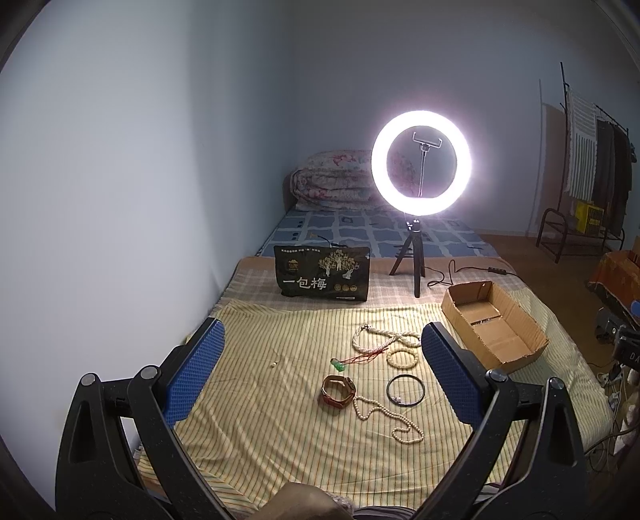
To tow the cardboard box seen at (494, 327) closer to the centre of the photo, which side of it should the rope be tied to, left or right?
Options: right | left
=> left
Suppose someone pokes the cardboard box seen at (494, 327) so it slides right in the picture; does it go toward the centre or away from the centre of the frame?
Options: toward the centre | away from the centre
=> away from the centre
